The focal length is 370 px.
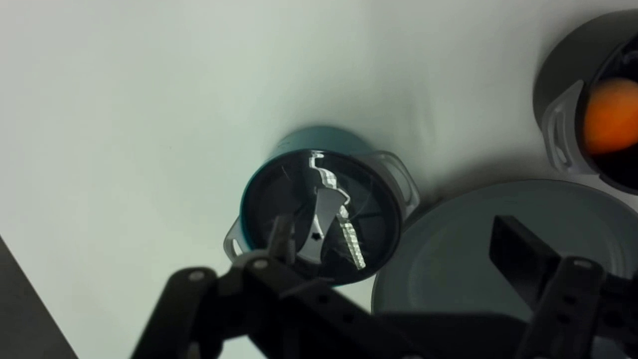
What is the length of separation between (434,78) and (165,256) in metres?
0.319

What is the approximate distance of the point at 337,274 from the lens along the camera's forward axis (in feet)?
0.865

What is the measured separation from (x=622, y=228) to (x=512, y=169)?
0.094 m

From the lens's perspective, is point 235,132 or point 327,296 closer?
point 327,296

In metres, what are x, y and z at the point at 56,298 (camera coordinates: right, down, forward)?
(-0.310, 0.138, 0.430)

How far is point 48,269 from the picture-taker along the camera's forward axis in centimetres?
41.2

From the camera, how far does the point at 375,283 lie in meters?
0.335

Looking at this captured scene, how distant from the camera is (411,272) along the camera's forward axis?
359 mm

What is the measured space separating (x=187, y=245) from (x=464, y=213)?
0.276 metres

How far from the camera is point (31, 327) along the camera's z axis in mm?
1045

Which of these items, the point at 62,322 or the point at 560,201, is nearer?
the point at 560,201

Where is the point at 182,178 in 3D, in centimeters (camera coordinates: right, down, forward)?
(-13.2, -0.3, 35.1)

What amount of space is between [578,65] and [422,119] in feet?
0.365

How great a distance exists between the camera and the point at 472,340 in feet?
0.283

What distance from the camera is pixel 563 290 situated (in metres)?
0.095

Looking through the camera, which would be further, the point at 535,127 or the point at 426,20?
the point at 535,127

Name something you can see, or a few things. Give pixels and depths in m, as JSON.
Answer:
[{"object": "lid", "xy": [372, 214], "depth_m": 0.244}, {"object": "black pot", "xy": [563, 65], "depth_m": 0.252}]

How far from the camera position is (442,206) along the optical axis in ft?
1.013
